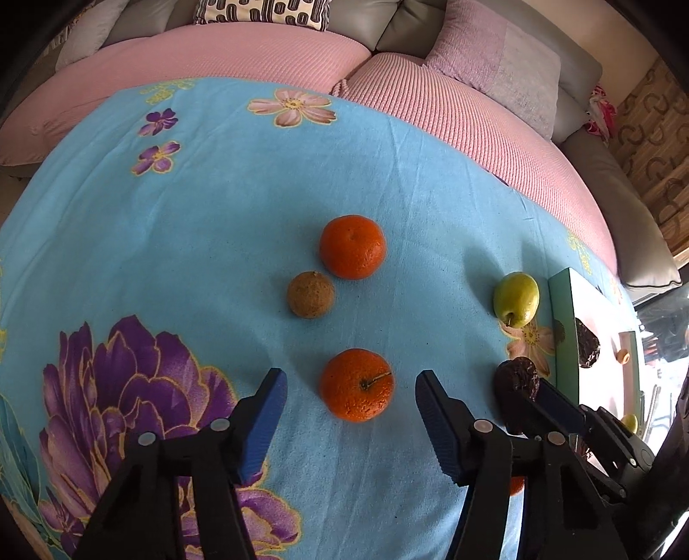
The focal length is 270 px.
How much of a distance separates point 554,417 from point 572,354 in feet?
0.26

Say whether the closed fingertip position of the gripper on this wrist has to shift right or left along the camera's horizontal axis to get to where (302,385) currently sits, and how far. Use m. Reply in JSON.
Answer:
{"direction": "left", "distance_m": 0.023}

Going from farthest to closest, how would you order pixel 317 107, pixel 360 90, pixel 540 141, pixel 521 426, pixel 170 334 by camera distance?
pixel 540 141, pixel 360 90, pixel 317 107, pixel 521 426, pixel 170 334

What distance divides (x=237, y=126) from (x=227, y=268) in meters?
0.14

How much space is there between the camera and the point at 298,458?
115 millimetres

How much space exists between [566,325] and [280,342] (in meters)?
0.25

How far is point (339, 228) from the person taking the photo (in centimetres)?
14.5

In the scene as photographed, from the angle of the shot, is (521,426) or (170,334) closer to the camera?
(170,334)

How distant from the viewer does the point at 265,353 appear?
0.13 m

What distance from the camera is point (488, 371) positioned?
0.551 feet

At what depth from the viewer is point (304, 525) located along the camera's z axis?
0.10 meters

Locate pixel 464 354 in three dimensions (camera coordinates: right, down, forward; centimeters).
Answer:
(7.9, 3.5, 16.6)

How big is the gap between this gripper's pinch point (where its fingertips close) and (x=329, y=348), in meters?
0.02

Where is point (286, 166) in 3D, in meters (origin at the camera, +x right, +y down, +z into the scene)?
(-0.048, -0.104, 0.177)

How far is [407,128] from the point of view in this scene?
24.2cm

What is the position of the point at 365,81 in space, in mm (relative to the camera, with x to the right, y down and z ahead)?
(27, -366, 320)

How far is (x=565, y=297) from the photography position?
0.649 ft

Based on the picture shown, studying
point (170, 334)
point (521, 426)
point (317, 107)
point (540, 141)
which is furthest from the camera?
point (540, 141)

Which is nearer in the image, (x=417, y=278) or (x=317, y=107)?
(x=417, y=278)

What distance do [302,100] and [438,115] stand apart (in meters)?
0.21

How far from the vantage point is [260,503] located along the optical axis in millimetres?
101

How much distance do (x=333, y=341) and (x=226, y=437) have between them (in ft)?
0.28

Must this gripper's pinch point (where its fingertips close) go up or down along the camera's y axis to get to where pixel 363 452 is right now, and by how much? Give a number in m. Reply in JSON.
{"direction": "down", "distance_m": 0.044}

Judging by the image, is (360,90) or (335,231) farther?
(360,90)

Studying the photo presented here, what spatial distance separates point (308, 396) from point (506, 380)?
5.04 inches

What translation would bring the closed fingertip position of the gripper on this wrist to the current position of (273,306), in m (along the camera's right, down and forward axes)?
(-0.041, -0.034, 0.010)

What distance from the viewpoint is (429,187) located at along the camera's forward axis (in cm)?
21.5
